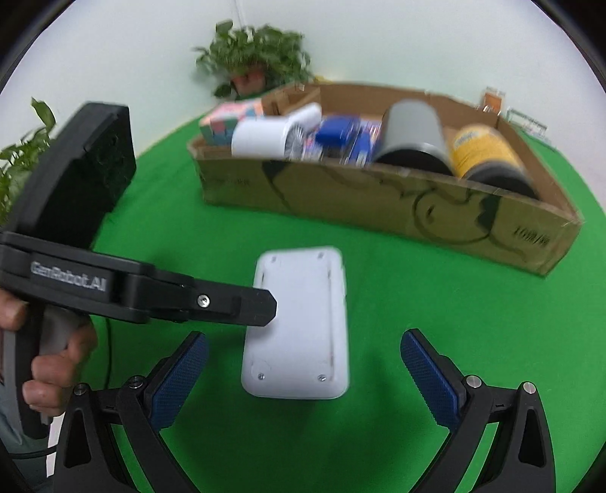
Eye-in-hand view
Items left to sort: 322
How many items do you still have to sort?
I still have 322 items to sort.
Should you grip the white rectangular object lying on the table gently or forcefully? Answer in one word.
Gently
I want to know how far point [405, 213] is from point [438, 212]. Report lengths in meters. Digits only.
0.028
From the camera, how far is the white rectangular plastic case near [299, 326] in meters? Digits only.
0.140
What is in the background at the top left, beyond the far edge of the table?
A potted green plant
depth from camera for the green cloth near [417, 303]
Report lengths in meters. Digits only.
0.156
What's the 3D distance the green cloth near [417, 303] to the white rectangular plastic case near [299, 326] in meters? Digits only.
0.088
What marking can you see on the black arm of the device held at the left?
It has the text "GenRobot.AI" printed on it in light letters.
